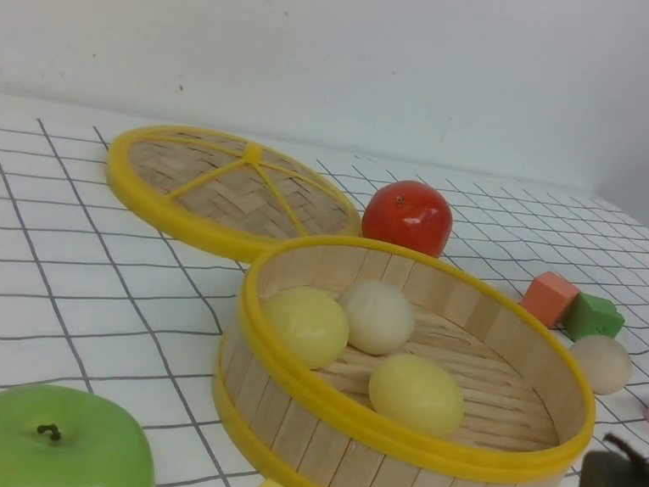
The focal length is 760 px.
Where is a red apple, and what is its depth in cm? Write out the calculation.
Pixel: (408, 215)
Opposite edges: (369, 203), (451, 226)
Size in pixels = sqrt((451 - 369)^2 + (226 - 203)^2) = 85 px
True size ≈ 7.3 cm
Depth = focal length * true size / size in pixels = 760 * 7.3 / 85 = 65.3 cm
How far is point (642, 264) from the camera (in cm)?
96.0
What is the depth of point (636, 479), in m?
0.104
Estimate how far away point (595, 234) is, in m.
0.993
